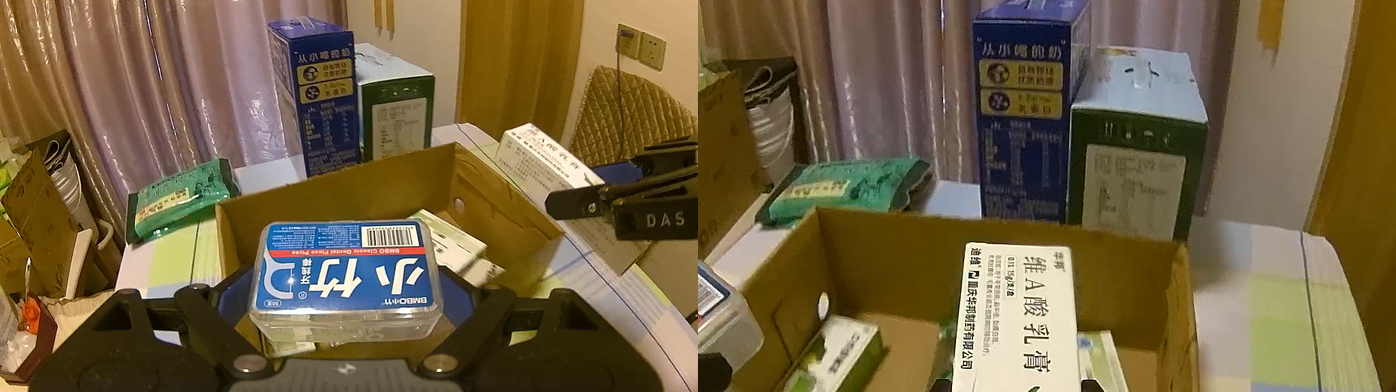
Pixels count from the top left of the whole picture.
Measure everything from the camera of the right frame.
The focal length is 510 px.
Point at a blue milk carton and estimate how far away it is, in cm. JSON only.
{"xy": [1027, 106], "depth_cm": 44.7}
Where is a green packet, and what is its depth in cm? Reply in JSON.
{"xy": [844, 191], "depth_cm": 61.1}
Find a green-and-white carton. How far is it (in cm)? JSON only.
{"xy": [1136, 147], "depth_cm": 43.5}
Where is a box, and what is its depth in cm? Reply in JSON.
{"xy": [1180, 317], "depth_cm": 33.7}
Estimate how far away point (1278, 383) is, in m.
0.424
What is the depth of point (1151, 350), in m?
0.458
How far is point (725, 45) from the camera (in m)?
1.550
